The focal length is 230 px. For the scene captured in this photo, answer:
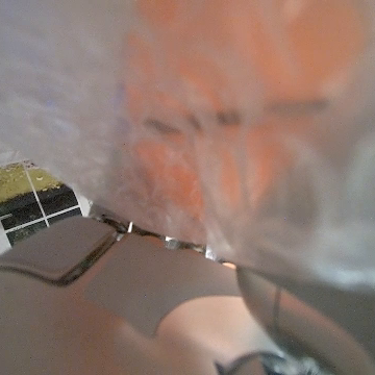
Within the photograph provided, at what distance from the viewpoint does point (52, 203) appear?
56.0 cm

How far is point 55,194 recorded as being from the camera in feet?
1.861

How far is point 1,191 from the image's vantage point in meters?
0.513

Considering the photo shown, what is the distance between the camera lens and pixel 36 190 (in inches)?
21.51
